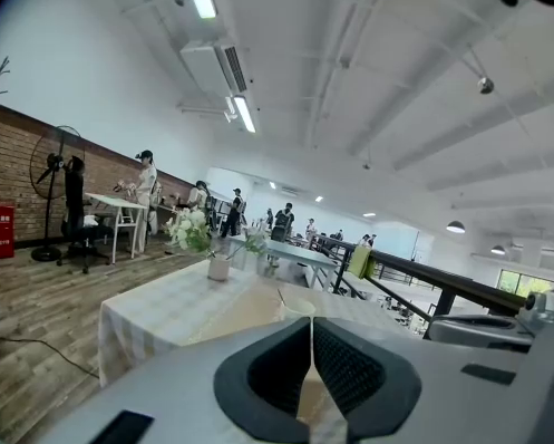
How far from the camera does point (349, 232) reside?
4.981 meters

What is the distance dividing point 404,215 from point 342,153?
2.592 m

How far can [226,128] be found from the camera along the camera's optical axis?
4506 millimetres

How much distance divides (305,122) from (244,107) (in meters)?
1.525

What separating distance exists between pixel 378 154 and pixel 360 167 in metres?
0.617

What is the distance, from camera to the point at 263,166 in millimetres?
4624

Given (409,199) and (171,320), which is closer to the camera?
(171,320)

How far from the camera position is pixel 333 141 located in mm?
4084

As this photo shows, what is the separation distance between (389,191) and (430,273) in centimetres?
453.8

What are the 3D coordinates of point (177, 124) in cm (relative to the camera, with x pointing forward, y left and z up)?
(322.0, 215.6, 207.5)

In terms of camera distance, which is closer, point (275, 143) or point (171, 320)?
point (171, 320)

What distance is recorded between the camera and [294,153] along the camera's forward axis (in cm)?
451.8

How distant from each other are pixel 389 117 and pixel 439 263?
4.501m

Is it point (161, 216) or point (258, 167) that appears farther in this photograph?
point (258, 167)

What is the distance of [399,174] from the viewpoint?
4146 mm

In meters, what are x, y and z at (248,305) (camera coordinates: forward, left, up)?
(0.528, 0.103, -0.274)

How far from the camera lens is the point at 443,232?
3.867 meters

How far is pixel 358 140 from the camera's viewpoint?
3.668m

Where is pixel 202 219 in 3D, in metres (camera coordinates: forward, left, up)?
(0.660, 0.296, 0.014)

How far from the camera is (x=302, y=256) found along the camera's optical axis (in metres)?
1.808

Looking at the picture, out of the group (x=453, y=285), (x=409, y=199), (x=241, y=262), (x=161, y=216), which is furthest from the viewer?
(x=409, y=199)

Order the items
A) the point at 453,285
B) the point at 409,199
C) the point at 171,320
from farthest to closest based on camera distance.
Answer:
the point at 409,199
the point at 453,285
the point at 171,320

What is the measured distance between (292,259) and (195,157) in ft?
12.937
